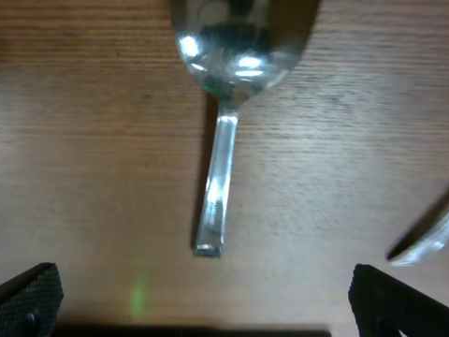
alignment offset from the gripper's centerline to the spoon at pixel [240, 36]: right: 1.1 cm, up: 6.9 cm
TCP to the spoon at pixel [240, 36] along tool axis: 2.3 cm
